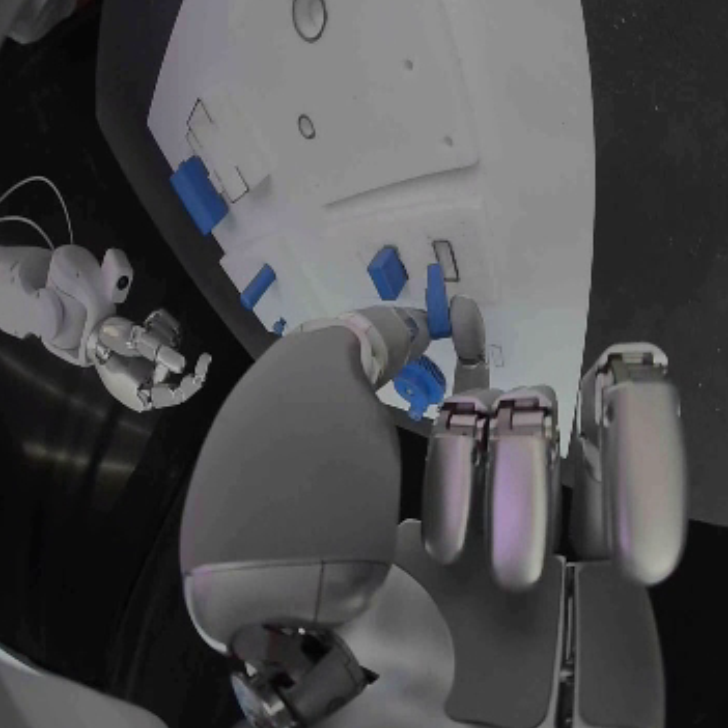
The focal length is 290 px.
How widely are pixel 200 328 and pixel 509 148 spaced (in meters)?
1.06

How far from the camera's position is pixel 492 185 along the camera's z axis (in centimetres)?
10.8

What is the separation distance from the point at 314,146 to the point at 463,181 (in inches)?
3.37

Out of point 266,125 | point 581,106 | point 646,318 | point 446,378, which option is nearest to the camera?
point 581,106

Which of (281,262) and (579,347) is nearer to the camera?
(579,347)

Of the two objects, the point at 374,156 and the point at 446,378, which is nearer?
the point at 374,156

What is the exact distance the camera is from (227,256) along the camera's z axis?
0.31 metres

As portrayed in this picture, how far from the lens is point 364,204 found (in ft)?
0.53

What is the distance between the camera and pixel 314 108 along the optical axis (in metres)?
0.12

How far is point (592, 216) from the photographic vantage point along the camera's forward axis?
0.09m

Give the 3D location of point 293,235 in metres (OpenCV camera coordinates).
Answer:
(-0.061, -0.086, 0.225)

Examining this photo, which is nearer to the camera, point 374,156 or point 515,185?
point 515,185

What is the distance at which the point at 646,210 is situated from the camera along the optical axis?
7.1 centimetres

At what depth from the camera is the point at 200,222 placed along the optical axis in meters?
0.24

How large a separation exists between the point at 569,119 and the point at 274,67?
0.480 feet

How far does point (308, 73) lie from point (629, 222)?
16.4cm

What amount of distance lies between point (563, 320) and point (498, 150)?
8.6cm

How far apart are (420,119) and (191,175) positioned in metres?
0.22

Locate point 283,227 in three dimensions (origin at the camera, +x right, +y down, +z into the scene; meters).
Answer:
(-0.071, -0.093, 0.226)

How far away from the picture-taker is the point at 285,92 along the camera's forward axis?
0.13 meters

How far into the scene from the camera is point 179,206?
13.47 inches

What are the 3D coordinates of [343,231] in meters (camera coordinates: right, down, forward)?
(-0.015, -0.070, 0.176)

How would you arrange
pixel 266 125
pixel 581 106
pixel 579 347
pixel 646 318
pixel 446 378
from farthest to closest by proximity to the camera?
pixel 446 378 > pixel 266 125 > pixel 579 347 > pixel 646 318 > pixel 581 106
